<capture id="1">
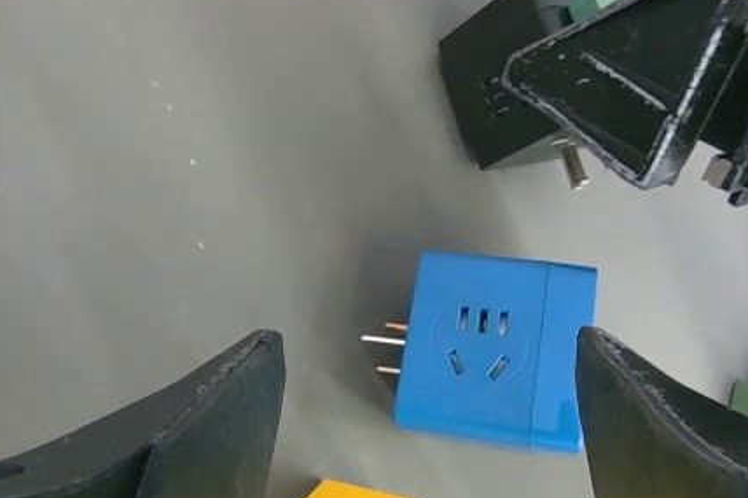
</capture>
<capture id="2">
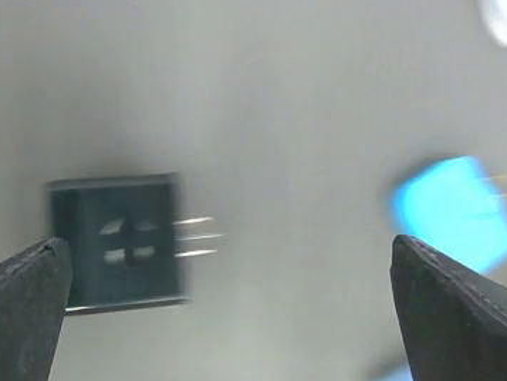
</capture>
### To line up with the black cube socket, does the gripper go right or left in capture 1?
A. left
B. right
B

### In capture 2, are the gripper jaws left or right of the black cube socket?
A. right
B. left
A

